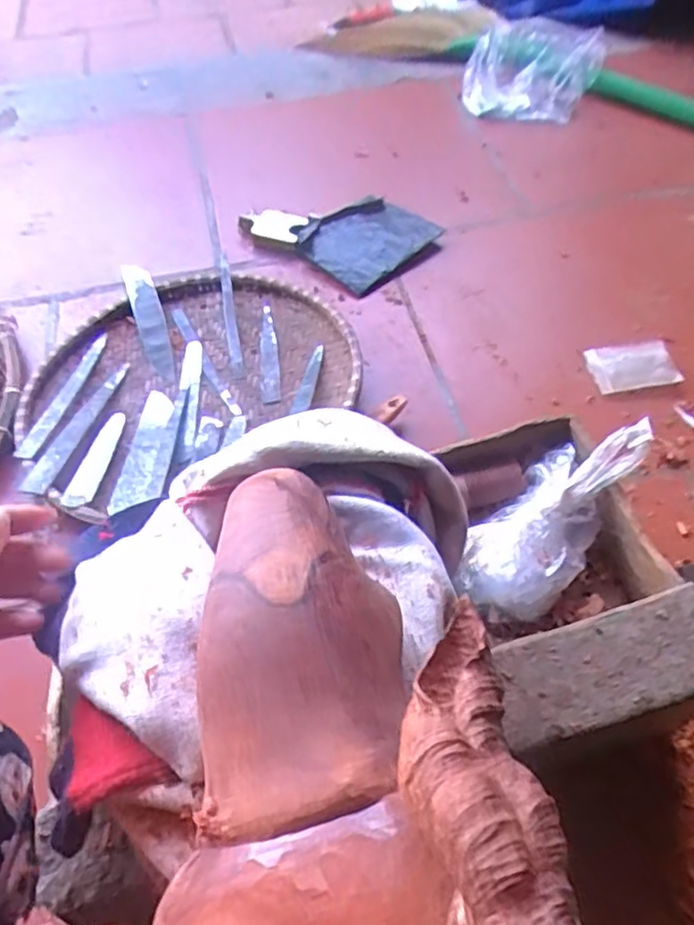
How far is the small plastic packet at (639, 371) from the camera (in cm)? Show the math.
Opposite edges: (589, 373), (674, 361)
Actual size: about 8.7 cm
Apparent size = sqrt((674 - 589)^2 + (373 - 361)^2) = 86 px
Focal length: about 660 px
Depth = focal length * actual size / apparent size = 660 * 8.7 / 86 = 66.8 cm
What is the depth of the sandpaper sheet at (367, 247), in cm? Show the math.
Opposite edges: (293, 233), (442, 230)
Actual size: about 18.3 cm
Apparent size = sqrt((442 - 293)^2 + (233 - 230)^2) = 149 px
Depth = focal length * actual size / apparent size = 660 * 18.3 / 149 = 81.1 cm
